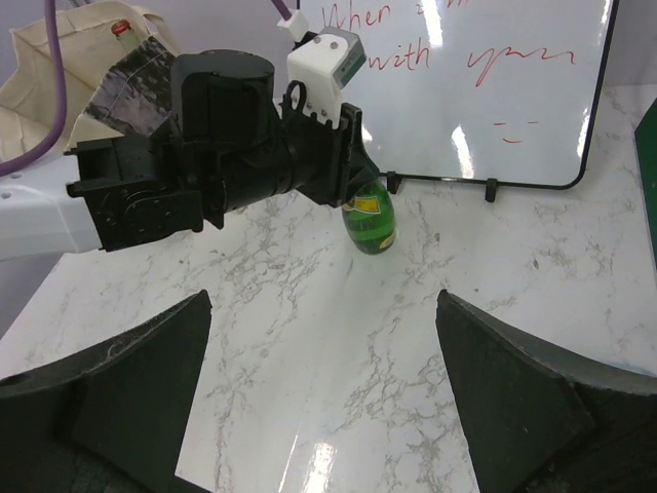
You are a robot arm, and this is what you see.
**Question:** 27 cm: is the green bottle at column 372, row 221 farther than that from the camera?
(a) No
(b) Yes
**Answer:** b

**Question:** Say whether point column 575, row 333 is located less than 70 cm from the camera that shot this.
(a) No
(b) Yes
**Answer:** b

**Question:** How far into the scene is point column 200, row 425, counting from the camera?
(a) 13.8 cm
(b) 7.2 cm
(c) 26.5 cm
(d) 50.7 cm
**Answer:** d

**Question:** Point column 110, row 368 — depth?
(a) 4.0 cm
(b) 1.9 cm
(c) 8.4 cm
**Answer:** c

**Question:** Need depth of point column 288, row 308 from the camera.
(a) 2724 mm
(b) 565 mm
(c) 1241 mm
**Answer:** b

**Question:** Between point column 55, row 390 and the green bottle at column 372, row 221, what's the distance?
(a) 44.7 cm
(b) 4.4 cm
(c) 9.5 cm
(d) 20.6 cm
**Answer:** a

